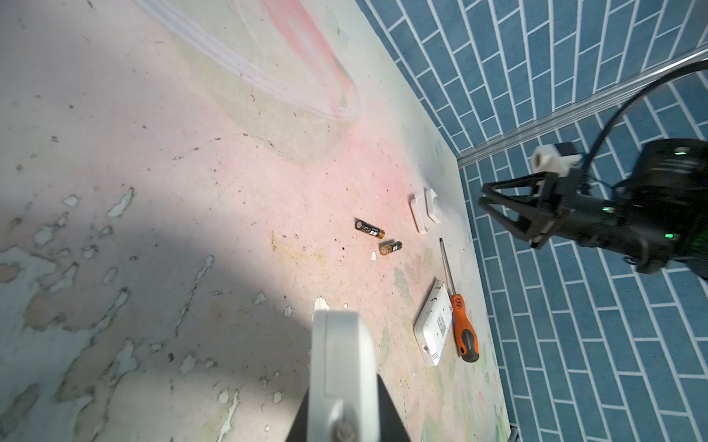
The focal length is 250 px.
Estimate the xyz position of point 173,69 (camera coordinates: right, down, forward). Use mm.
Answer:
(-102, -96, 148)

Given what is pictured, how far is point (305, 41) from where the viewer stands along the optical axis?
266mm

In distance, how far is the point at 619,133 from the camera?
23.93 inches

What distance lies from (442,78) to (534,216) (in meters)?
0.408

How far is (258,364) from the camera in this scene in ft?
0.485

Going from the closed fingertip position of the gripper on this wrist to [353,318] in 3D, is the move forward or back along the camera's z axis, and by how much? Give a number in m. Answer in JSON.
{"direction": "back", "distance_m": 0.023}

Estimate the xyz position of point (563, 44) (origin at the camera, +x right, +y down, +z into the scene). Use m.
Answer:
(0.454, -0.383, 0.515)

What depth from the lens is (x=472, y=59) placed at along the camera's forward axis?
537 mm

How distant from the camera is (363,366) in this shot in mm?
65

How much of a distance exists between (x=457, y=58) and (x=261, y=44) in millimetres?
500

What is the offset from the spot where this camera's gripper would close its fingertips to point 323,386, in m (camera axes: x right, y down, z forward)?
(-0.004, -0.017, -0.032)

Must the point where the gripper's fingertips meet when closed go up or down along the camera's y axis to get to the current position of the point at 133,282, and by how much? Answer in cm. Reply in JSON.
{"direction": "up", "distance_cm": 3.4}

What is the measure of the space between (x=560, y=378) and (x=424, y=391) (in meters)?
0.528

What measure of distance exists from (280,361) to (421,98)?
2.183 feet

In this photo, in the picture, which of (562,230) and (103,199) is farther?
(562,230)

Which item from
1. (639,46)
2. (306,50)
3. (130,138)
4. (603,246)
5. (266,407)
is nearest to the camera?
(130,138)

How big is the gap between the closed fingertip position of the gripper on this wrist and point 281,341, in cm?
8.1

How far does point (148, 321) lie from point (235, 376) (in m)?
0.052

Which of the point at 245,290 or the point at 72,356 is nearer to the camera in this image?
the point at 72,356

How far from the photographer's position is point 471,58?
1.755 feet

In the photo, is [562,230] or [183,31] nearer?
[183,31]

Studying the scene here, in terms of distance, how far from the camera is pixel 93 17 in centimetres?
12.3

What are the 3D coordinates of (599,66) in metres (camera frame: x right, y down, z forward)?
(0.578, -0.372, 0.566)

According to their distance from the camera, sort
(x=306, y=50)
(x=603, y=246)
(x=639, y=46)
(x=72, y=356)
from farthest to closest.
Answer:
(x=639, y=46), (x=603, y=246), (x=306, y=50), (x=72, y=356)

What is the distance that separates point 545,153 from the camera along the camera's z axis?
371 millimetres

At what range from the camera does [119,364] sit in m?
0.103

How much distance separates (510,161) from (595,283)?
14.63 inches
